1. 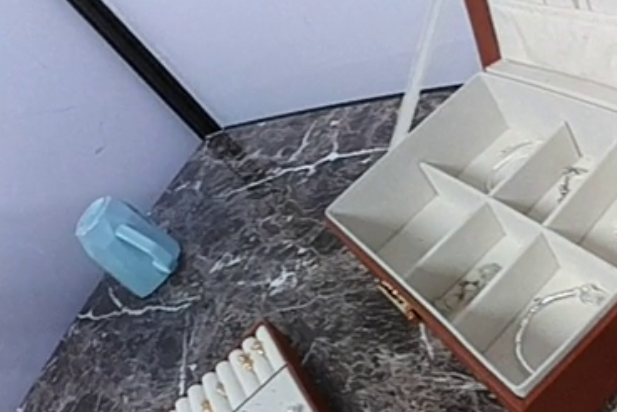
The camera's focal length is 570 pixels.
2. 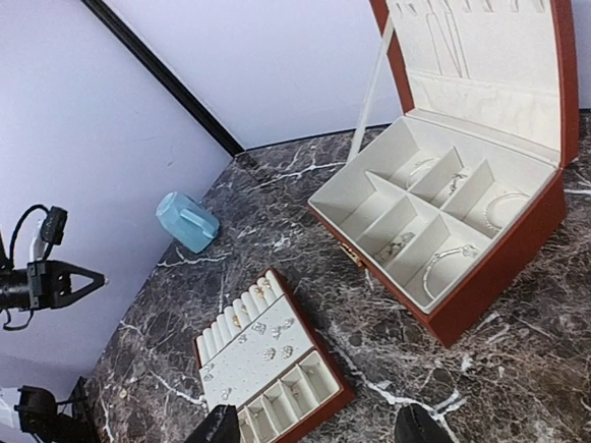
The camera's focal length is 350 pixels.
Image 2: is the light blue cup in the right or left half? left
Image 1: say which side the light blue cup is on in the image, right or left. left
